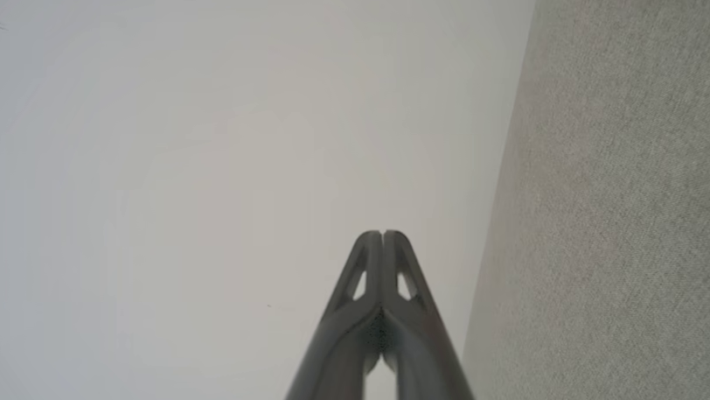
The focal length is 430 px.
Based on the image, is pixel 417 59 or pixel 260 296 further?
pixel 260 296

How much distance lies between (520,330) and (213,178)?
0.49 m

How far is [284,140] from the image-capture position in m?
0.63

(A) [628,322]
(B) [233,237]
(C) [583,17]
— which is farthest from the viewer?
(B) [233,237]

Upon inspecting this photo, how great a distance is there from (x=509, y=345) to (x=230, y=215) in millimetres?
475

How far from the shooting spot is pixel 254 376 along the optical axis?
2.607 feet

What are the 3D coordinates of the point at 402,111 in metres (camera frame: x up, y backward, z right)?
(0.127, -0.615, 0.068)

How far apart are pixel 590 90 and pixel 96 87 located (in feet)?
1.90

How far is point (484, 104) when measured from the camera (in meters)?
0.61

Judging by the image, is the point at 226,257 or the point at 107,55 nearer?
the point at 107,55

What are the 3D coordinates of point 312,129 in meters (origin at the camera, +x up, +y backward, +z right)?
(0.102, -0.625, -0.061)

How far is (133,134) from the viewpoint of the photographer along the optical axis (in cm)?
60.0

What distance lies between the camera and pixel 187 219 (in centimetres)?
66.4

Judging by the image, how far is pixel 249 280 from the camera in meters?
0.72

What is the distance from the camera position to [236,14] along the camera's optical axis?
0.56 meters

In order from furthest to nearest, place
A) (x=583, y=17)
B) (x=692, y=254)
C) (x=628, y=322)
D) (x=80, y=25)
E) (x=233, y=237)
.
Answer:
(x=233, y=237), (x=80, y=25), (x=583, y=17), (x=628, y=322), (x=692, y=254)

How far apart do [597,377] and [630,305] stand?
4.9 centimetres

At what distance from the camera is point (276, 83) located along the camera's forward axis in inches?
23.51

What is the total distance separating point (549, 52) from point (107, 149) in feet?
1.86

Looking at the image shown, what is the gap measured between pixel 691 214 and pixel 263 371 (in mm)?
766

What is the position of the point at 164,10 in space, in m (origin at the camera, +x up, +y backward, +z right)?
(0.240, -0.554, -0.240)

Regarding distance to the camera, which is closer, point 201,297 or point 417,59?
point 417,59

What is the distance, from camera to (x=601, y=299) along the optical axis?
20.8cm
